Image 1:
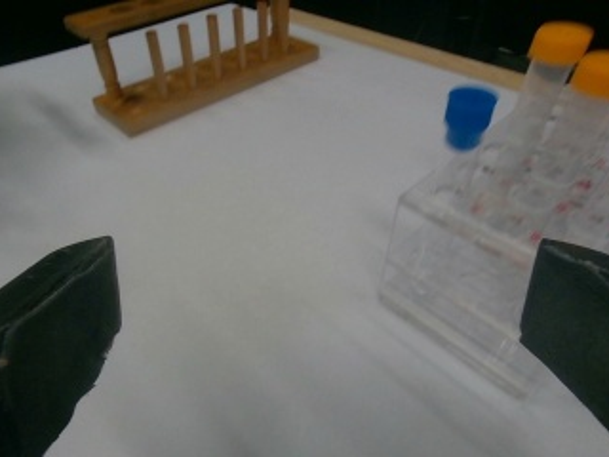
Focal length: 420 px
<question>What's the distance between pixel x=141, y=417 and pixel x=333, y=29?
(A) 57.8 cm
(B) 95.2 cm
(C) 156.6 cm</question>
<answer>(A)</answer>
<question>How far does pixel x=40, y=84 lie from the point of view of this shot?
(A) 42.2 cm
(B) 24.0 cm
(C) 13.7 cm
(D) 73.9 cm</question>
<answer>(A)</answer>
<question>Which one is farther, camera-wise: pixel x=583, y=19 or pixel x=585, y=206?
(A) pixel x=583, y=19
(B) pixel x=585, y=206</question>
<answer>(A)</answer>
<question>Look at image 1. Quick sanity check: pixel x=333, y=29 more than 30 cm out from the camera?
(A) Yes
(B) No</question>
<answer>(A)</answer>
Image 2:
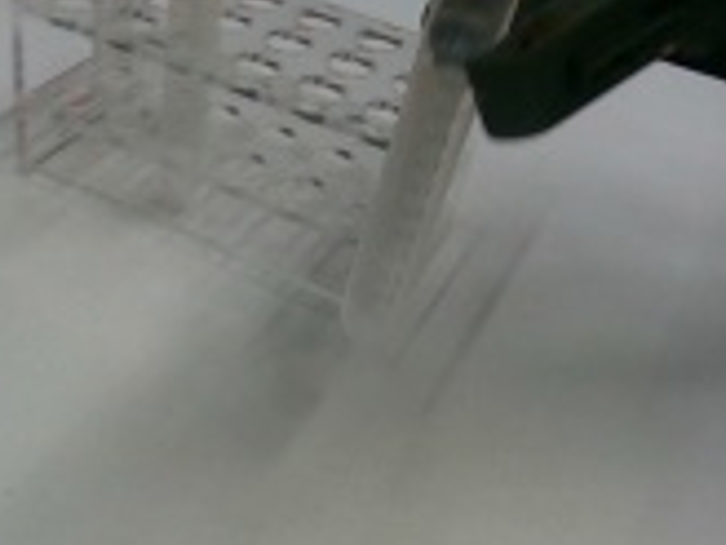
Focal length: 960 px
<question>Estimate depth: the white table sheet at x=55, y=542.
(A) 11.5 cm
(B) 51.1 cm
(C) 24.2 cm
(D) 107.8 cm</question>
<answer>(C)</answer>
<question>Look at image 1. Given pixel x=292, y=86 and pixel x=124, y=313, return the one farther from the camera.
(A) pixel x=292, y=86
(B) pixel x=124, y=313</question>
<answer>(A)</answer>
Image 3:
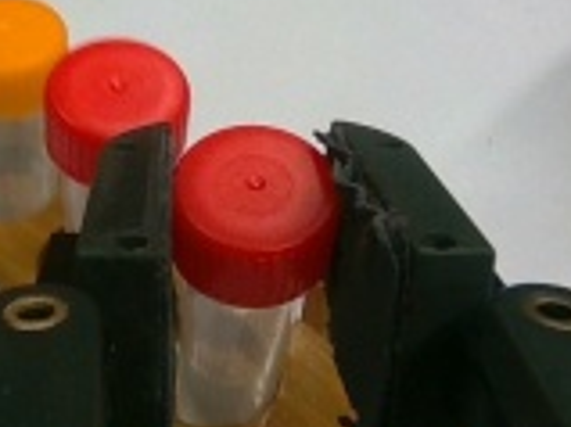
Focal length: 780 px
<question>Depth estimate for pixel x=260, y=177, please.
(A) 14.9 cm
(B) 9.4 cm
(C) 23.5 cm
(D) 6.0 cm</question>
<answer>(B)</answer>
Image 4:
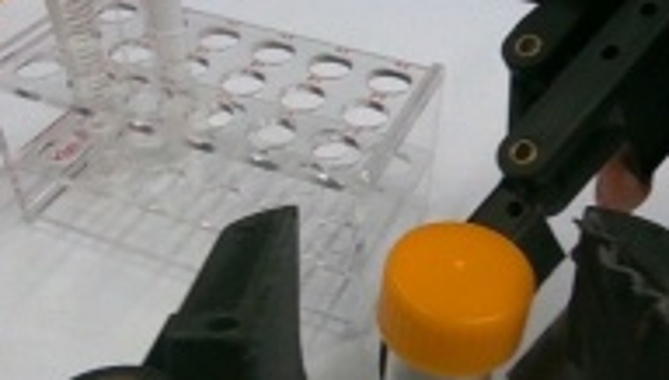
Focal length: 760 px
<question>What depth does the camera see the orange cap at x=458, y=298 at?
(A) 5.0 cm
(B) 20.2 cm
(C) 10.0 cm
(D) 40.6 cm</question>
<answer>(C)</answer>
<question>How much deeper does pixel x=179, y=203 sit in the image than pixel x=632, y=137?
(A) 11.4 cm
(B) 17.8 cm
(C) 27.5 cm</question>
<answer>(B)</answer>
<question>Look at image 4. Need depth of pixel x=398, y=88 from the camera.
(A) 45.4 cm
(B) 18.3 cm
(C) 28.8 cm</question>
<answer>(C)</answer>
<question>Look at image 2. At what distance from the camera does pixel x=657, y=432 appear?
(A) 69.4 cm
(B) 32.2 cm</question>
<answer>(B)</answer>
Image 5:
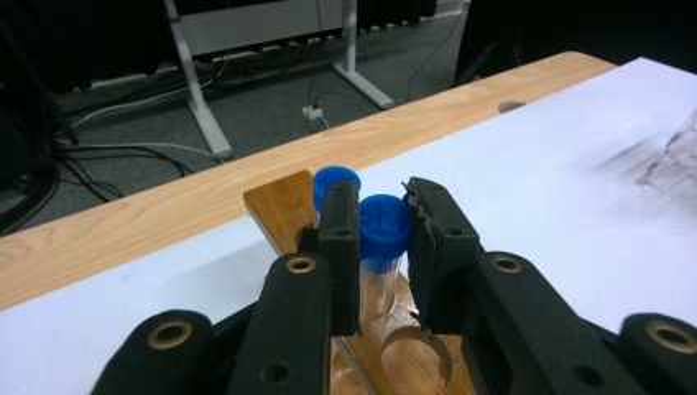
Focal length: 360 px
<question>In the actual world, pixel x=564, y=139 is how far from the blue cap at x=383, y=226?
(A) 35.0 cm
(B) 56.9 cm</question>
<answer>(A)</answer>
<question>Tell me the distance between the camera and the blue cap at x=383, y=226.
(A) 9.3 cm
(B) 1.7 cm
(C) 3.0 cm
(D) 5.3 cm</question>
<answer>(A)</answer>
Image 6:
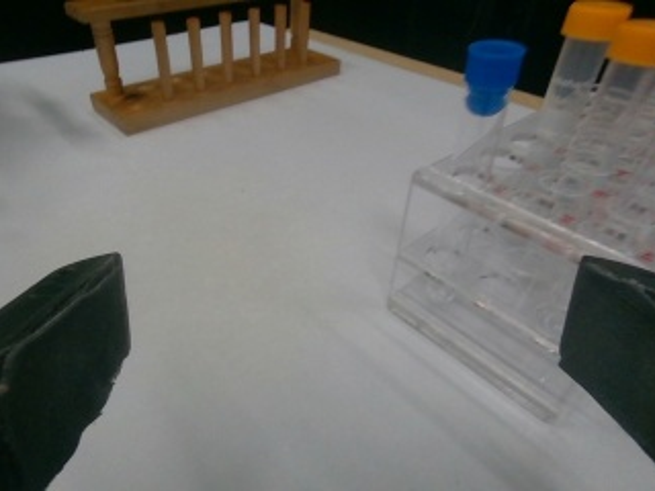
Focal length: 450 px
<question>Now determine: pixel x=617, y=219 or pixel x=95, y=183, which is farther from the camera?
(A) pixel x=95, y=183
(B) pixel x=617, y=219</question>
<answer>(A)</answer>
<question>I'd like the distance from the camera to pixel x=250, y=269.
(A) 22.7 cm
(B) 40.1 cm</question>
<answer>(A)</answer>
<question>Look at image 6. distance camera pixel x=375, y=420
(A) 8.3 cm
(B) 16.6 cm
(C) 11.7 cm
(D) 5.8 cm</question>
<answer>(B)</answer>
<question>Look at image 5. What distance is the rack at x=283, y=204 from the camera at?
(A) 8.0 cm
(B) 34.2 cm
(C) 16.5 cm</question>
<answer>(C)</answer>
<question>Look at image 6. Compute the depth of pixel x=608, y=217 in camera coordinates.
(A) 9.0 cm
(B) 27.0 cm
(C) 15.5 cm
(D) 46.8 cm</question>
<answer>(C)</answer>
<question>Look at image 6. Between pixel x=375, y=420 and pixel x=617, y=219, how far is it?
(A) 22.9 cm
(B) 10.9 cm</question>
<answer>(B)</answer>
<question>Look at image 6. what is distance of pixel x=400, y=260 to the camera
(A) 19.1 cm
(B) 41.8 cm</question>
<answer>(A)</answer>
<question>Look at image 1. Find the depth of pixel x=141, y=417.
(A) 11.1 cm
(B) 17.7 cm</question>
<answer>(B)</answer>
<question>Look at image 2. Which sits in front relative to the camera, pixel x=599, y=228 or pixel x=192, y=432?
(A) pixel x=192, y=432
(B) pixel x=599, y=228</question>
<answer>(A)</answer>
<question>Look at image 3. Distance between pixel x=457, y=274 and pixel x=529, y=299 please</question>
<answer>0.7 cm</answer>
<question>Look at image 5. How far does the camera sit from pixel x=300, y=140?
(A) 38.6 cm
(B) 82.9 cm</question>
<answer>(A)</answer>
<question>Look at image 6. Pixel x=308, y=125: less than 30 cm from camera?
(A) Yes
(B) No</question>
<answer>(B)</answer>
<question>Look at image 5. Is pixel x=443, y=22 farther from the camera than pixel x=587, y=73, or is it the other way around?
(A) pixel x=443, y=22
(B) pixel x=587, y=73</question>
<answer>(A)</answer>
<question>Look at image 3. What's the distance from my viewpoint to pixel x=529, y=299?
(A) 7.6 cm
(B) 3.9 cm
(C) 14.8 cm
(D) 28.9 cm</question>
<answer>(A)</answer>
